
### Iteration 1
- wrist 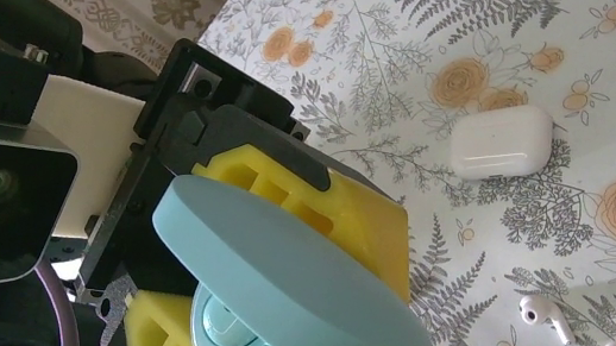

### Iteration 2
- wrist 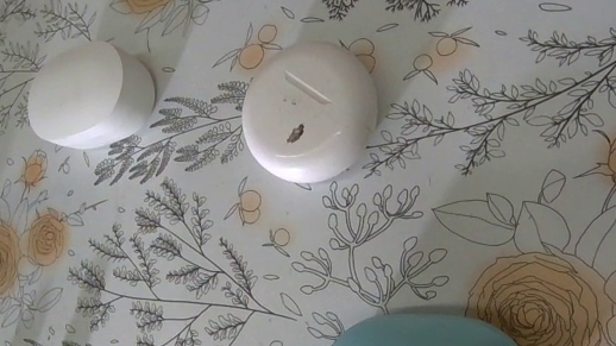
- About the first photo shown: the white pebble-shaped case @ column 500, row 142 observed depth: 282 mm.
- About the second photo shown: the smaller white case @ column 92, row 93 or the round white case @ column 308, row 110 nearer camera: The round white case.
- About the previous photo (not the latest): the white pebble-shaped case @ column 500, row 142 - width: 42 mm.
